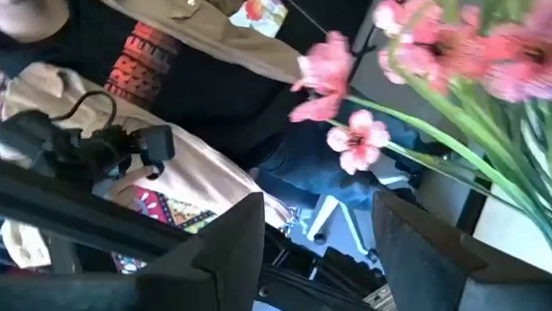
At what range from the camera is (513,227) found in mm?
367

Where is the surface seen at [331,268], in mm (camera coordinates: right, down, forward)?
(95, 195, 552)

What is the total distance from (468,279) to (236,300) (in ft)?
0.154

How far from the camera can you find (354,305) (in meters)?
0.259

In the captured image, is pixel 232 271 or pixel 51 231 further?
pixel 51 231

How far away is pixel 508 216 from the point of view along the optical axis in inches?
14.73

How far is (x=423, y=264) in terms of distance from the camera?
7.6 cm

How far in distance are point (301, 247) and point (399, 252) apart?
1.613 feet

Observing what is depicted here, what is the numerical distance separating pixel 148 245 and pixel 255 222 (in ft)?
0.530

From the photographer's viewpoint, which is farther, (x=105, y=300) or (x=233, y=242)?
(x=233, y=242)

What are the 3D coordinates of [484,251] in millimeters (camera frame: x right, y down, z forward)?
(42, 19, 63)

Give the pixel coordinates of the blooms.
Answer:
[357,139]

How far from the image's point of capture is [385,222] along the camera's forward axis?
94mm

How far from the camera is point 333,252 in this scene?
56.9cm

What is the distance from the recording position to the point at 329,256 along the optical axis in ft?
1.867

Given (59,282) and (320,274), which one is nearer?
(59,282)

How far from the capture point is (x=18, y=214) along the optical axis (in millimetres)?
190
